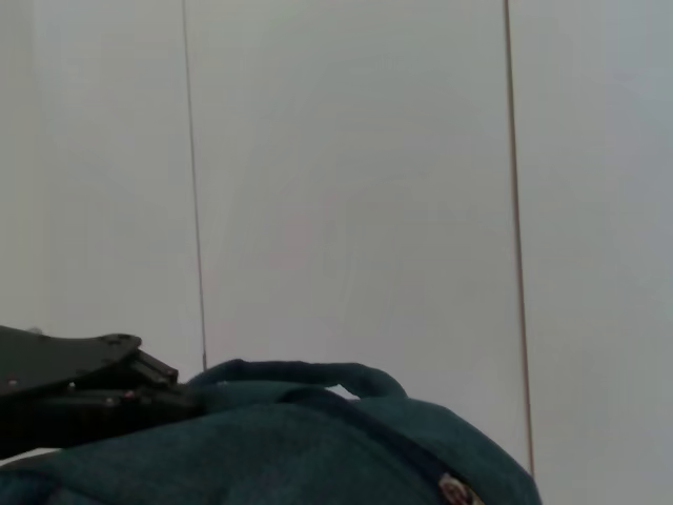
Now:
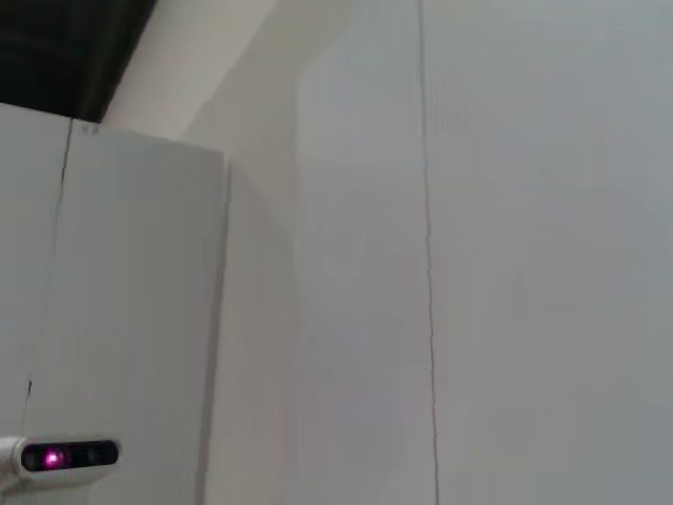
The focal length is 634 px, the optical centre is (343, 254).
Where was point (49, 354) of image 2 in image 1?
out of view
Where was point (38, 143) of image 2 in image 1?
out of view
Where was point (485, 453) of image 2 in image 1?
[243, 250]
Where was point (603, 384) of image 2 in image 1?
[353, 166]
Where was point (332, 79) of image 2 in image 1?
out of view
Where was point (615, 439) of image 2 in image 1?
[363, 221]
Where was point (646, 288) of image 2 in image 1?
[398, 58]
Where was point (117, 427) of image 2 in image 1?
out of view
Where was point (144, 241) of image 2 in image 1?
out of view
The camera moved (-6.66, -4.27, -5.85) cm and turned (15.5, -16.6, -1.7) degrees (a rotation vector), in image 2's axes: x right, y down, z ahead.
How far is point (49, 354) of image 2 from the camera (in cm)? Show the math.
In image 1: out of view, so can't triangulate
Depth by eye ≈ 131.0 cm
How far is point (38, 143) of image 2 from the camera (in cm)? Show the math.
In image 1: out of view, so can't triangulate
Depth by eye ≈ 143.8 cm
